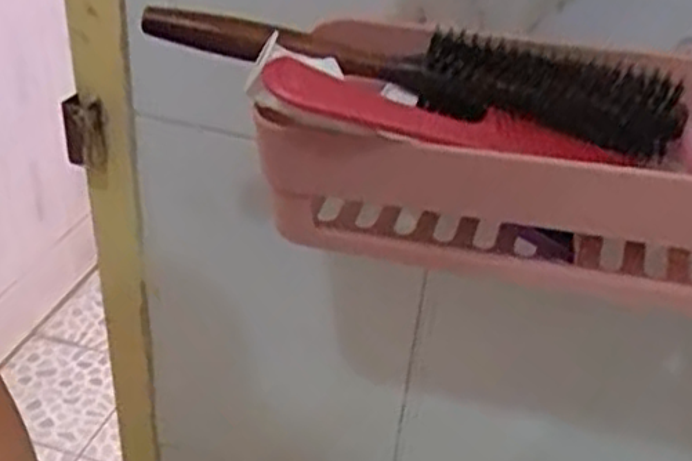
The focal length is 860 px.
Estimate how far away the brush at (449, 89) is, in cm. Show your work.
Edge pixels: (147, 7), (687, 121)
Real span across the view ≈ 25.5 cm
Span in pixels = sqrt((687 - 147)^2 + (121 - 7)^2) = 552 px
Distance = focal length * real span / span in pixels = 860 * 25.5 / 552 = 39.7 cm
